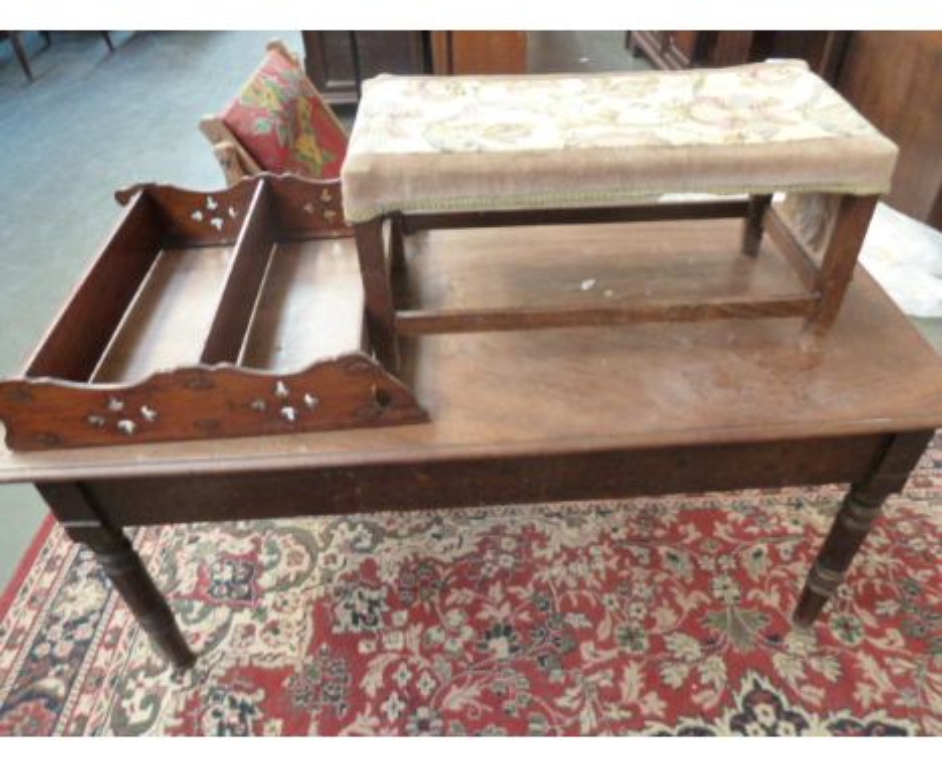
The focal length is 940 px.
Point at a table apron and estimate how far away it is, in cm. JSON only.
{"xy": [486, 484], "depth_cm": 143.2}
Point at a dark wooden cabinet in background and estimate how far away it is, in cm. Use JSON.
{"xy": [361, 59], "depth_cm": 384.7}
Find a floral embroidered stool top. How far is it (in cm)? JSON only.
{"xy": [604, 137], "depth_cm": 132.7}
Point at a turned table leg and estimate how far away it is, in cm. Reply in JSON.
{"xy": [856, 522], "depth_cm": 153.2}
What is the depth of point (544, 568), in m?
1.921
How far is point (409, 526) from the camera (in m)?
2.027
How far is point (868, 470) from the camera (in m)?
1.454
